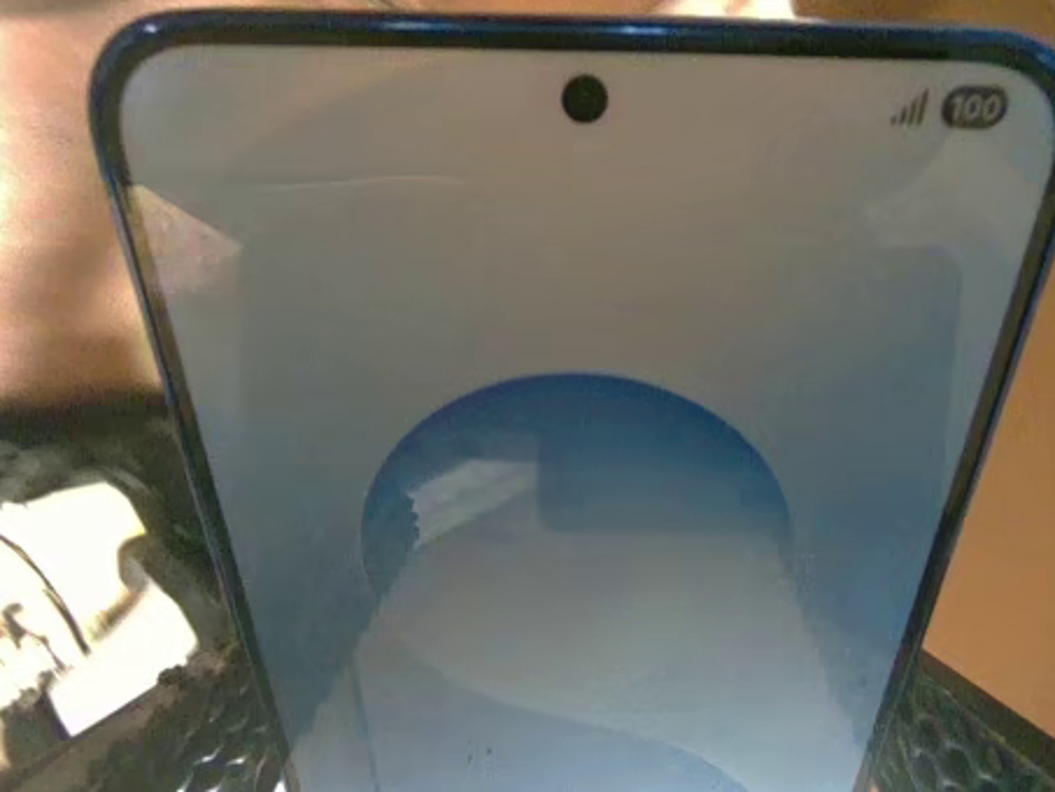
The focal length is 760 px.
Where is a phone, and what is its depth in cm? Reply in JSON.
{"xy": [588, 276], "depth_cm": 6.3}
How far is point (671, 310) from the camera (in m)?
0.065
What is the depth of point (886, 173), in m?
0.060
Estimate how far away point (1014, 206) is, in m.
0.061
